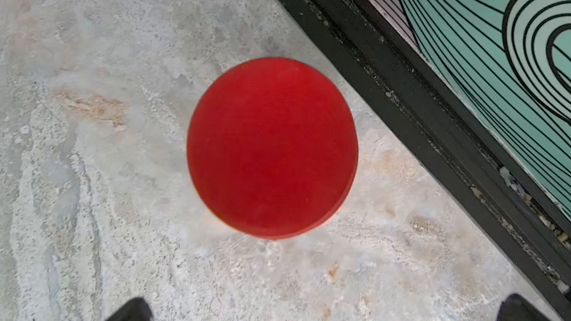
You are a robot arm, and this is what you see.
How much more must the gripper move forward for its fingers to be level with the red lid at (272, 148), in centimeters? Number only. 5.6
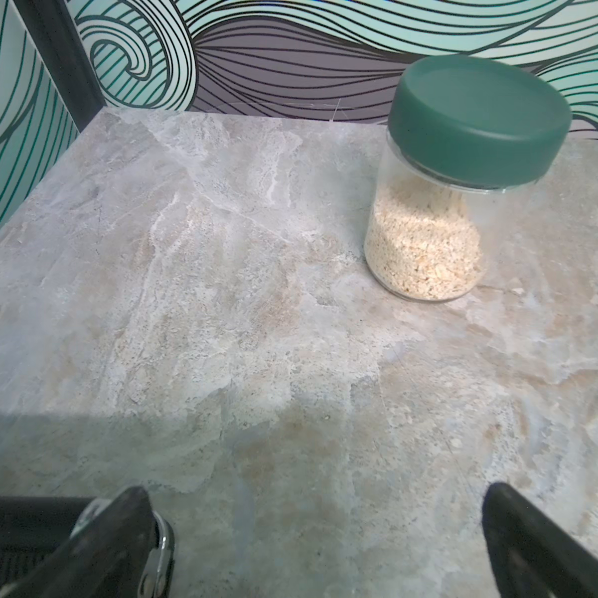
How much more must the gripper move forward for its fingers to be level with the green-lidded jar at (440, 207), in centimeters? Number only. 11.1
